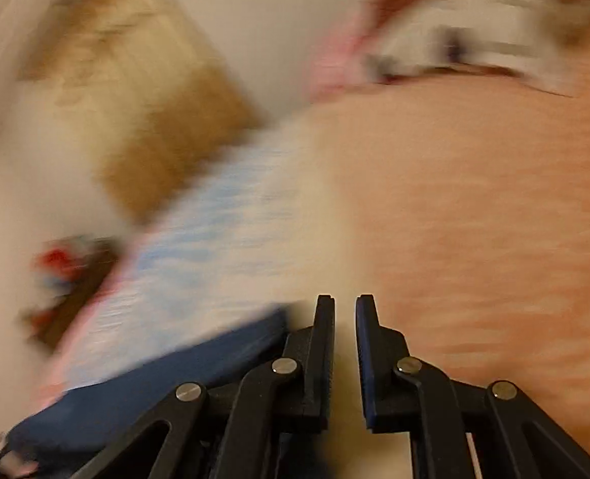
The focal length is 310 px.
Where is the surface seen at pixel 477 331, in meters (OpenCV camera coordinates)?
(0.095, 0.051, 0.139)

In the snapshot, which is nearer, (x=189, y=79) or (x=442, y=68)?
(x=442, y=68)

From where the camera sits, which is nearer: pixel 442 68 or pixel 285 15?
pixel 442 68

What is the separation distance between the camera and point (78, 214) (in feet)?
8.480

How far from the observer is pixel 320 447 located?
0.155m

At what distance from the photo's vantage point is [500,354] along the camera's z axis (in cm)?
12.3

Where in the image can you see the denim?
(160, 371)

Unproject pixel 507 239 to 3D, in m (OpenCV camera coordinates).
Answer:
(0.128, 0.002, 0.157)

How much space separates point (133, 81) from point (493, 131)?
261.4 cm

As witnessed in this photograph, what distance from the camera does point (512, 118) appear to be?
215 millimetres

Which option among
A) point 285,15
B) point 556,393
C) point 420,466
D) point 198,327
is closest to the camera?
point 420,466

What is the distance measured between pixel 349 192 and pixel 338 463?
0.266 metres

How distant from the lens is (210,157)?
240.1 centimetres

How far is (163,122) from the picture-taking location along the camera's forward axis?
2.196 metres

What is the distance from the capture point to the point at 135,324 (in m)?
0.527

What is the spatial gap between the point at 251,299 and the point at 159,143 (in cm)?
238.0

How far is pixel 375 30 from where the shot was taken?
0.819m

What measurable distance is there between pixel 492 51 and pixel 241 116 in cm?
216.2
